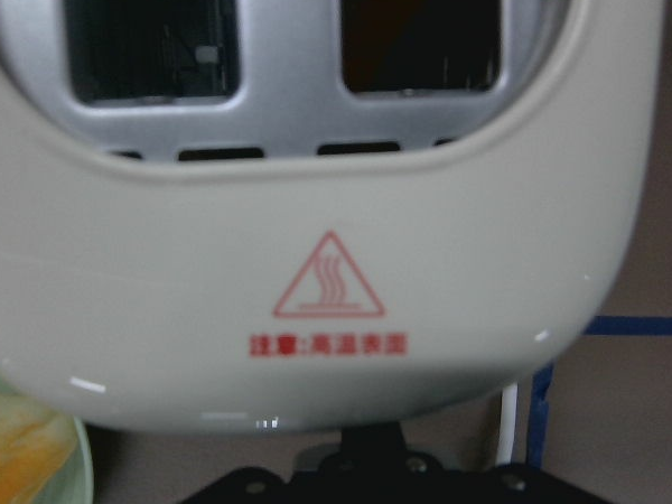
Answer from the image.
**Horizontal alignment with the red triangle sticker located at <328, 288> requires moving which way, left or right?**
Left.

